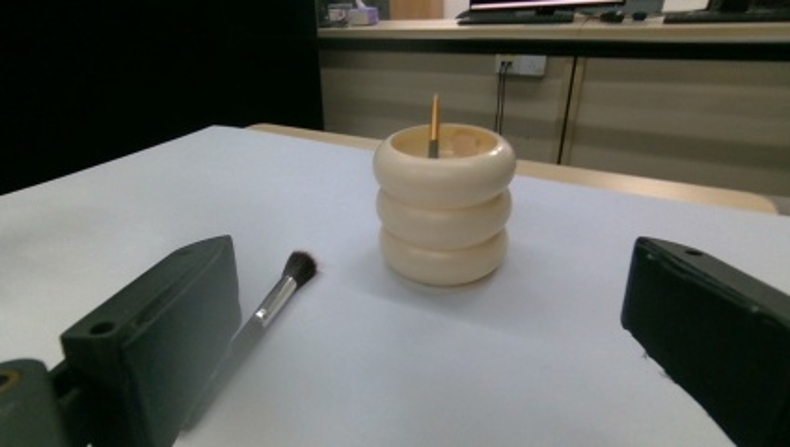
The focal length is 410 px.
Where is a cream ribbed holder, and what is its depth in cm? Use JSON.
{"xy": [442, 200], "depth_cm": 26.2}
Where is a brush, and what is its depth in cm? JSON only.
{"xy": [300, 269], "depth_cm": 30.9}
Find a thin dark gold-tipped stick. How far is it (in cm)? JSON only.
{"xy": [435, 136], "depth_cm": 31.4}
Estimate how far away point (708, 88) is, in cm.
123.0
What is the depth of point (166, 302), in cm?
6.4
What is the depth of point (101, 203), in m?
0.456
